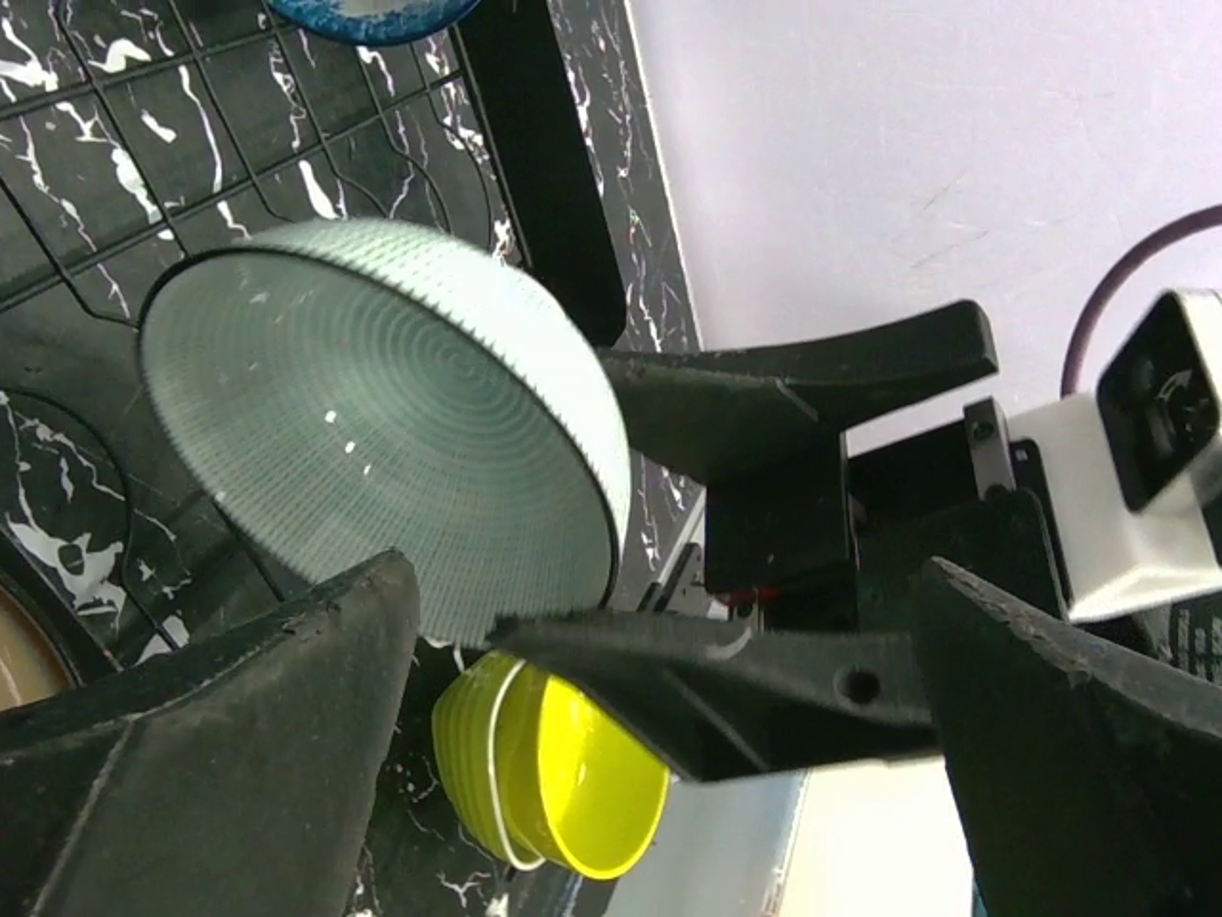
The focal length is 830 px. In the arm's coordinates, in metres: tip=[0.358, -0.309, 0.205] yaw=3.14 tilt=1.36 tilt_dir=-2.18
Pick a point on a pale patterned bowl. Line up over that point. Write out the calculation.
Pale patterned bowl: at (377, 430)
Spot straight below the gripper: (6, 546)
Gap right in the picture: about 0.016 m
Gap up in the picture: about 0.028 m
Picture right, in the arm's axes = (cos(yaw), sin(yaw)) = (cos(3.14), sin(3.14)) = (-1.000, 0.002)
Picture up, in the arm's axes = (-sin(yaw), cos(yaw)) = (-0.002, -1.000)
Move = gap right * picture right + gap up * picture up = 0.016 * (-1.000, 0.002) + 0.028 * (-0.002, -1.000) = (-0.016, -0.028) m
Target = tip + move = (0.358, -0.309) + (-0.016, -0.028) = (0.342, -0.337) m
Length of the move = sqrt((-0.016)^2 + (-0.028)^2) = 0.032 m
Already lined up (within 0.02 m)? 0.032 >= 0.02, so no
